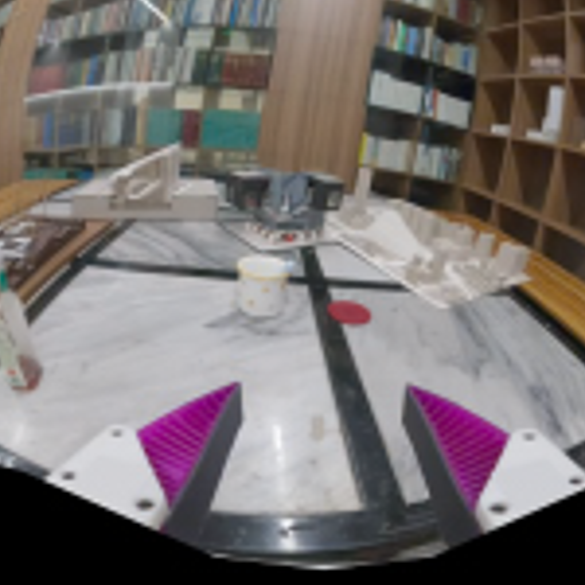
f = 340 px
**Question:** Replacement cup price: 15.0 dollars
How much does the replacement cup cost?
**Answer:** 15.0 dollars

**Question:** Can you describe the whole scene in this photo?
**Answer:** A gripper with two magenta and dark grey fingers reaches over a pale marble table crossed by dark strips. On the table are a white cup, a flat red disc and some pale architectural-looking models. Shelves filled with books line the background.

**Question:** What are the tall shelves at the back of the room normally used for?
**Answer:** Storing books

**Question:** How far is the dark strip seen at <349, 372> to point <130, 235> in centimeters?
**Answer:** 75.1

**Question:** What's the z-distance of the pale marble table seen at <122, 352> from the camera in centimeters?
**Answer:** 48.9

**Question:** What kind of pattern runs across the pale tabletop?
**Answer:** It has grey, marble-like veining.

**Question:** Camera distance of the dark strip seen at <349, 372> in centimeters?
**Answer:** 52.2

